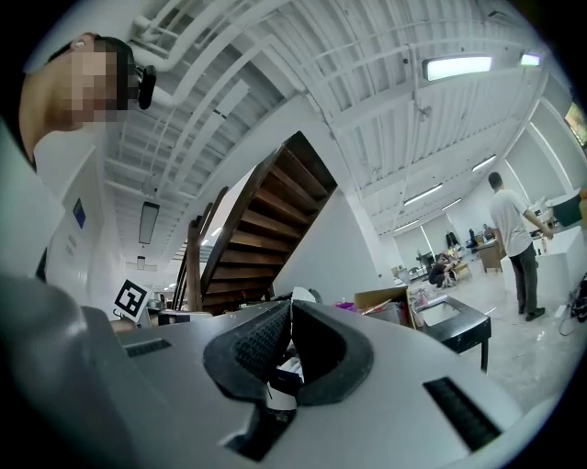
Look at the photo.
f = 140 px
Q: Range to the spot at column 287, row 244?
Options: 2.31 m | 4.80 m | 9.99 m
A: 2.31 m
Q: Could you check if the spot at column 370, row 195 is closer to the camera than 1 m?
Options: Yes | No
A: No
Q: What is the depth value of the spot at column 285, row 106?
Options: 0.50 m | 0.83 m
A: 0.83 m
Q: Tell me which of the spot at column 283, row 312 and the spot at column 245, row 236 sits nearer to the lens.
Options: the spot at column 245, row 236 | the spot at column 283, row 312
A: the spot at column 283, row 312
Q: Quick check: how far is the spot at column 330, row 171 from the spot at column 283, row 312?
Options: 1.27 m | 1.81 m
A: 1.81 m
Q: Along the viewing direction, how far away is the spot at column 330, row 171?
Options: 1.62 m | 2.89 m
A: 1.62 m
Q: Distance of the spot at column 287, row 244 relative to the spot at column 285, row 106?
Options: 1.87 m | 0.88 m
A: 1.87 m
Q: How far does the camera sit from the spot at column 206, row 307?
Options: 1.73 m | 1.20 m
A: 1.73 m
